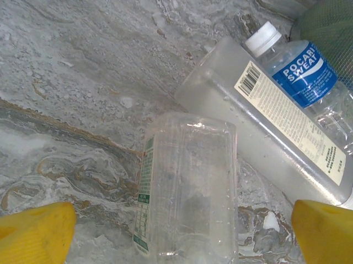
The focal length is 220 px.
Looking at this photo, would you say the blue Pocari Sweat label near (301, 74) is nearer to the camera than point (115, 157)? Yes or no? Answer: No.
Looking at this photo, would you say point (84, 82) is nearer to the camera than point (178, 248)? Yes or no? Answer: No.
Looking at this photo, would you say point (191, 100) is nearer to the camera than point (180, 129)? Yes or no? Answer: No.
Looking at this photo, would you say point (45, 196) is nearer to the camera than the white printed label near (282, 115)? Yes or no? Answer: Yes.
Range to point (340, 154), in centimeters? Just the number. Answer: 18.9
